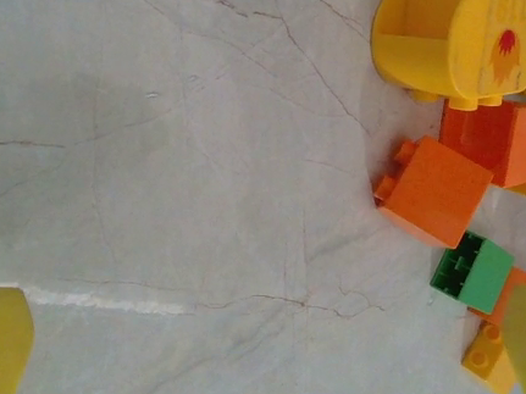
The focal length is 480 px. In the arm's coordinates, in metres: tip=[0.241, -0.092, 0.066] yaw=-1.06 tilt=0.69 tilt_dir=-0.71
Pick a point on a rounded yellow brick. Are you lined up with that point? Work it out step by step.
Rounded yellow brick: pixel (459, 38)
Going straight down, the gripper lands at: (152, 225)
Error right in the image ≈ 0.086 m
Error up in the image ≈ 0.048 m
Image right, in the arm's axes = (cos(yaw), sin(yaw)) = (cos(-1.06), sin(-1.06)) = (0.489, -0.872)
Image up, in the arm's axes = (-sin(yaw), cos(yaw)) = (0.872, 0.489)
Move = error right * image right + error up * image up = 0.086 * (0.489, -0.872) + 0.048 * (0.872, 0.489) = (0.084, -0.052) m
Goal = tip + move = (0.241, -0.092) + (0.084, -0.052) = (0.325, -0.144) m
Length of the move = sqrt(0.084^2 + (-0.052)^2) = 0.099 m
Lined up (within 0.02 m)? 0.099 >= 0.02, so no
